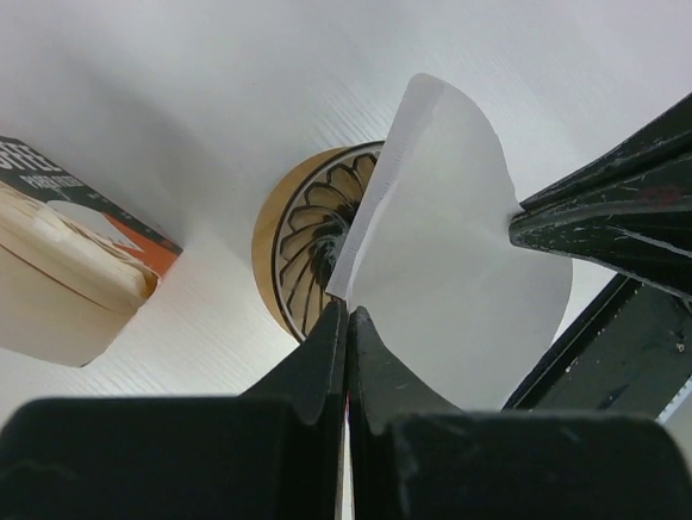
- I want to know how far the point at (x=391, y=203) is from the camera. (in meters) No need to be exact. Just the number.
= 0.16
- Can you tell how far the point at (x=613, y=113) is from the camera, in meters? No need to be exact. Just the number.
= 0.42
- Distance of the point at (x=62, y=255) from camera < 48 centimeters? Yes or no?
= Yes.
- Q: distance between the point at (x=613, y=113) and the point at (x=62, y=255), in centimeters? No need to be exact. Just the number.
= 45
